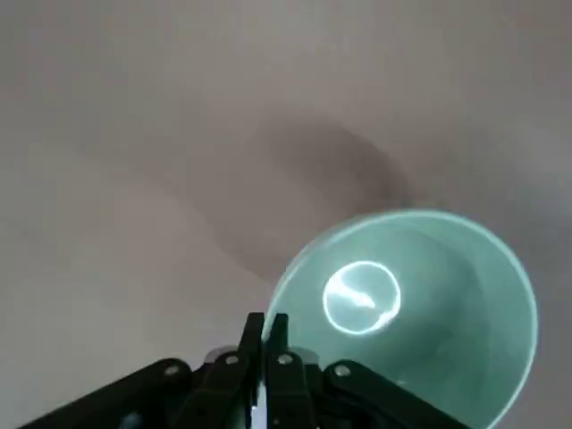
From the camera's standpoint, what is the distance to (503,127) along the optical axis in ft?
0.60

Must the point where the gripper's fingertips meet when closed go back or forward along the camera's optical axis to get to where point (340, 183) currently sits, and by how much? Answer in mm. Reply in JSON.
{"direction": "forward", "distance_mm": 54}

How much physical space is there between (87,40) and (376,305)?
234 millimetres

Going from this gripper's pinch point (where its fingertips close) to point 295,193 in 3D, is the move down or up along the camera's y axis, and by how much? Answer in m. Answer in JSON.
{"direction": "up", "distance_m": 0.067}

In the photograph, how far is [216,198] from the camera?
0.755 feet

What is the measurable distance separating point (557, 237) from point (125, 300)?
0.30m

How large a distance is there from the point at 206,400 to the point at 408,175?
164 mm

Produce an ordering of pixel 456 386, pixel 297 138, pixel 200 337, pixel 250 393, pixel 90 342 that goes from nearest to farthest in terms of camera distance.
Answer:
pixel 250 393 → pixel 456 386 → pixel 297 138 → pixel 200 337 → pixel 90 342

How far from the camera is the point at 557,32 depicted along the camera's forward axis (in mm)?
164

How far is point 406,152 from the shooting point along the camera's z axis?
7.73 inches

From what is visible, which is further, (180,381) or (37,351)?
(37,351)

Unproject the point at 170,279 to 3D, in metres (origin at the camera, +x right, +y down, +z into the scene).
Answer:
(-0.089, 0.045, 0.262)

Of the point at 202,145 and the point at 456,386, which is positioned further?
the point at 202,145

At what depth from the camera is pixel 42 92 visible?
22.8 centimetres

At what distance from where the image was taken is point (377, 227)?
0.554 feet

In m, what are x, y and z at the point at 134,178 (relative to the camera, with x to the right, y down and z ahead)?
(-0.105, -0.028, 0.237)

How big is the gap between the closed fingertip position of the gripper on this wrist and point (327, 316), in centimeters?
4.9

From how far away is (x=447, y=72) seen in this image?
0.18 m

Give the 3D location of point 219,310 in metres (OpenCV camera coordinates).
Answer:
(-0.052, 0.069, 0.263)

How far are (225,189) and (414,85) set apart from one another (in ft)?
0.42

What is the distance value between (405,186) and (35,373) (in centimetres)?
38.2

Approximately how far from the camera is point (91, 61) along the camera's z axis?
0.702ft

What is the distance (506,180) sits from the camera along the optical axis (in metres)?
0.19

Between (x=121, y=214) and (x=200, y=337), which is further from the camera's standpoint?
(x=200, y=337)

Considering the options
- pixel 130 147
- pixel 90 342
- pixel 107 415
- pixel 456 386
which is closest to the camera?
pixel 107 415

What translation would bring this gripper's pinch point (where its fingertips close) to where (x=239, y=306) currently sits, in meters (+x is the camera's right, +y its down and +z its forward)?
(-0.028, 0.014, 0.101)

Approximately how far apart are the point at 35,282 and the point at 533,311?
35.0 cm
